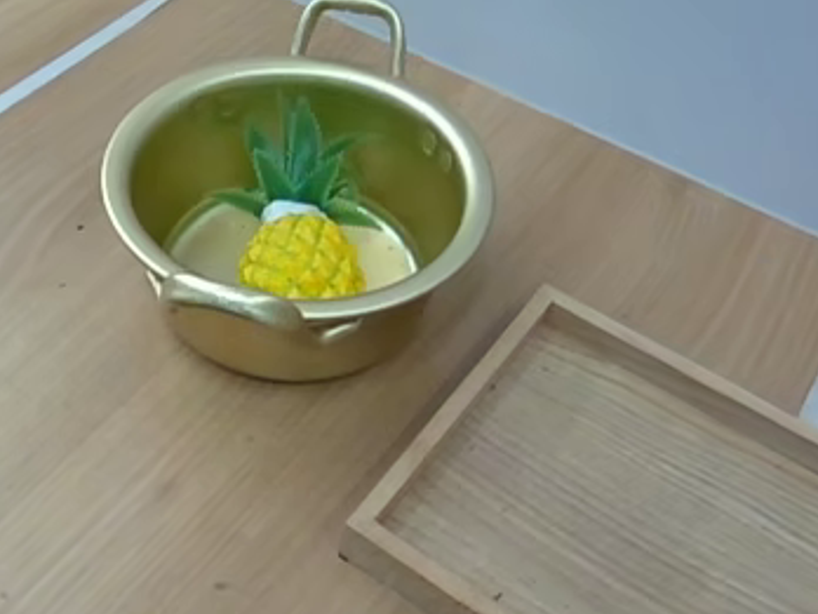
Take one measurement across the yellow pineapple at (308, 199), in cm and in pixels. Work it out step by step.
True span ≈ 5.7 cm
Opposite edges: (242, 207), (354, 194)
Apparent span = sqrt((354 - 242)^2 + (207 - 194)^2) = 113 px
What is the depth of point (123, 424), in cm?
39.6
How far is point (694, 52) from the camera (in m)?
0.46
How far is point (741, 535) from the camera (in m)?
0.36
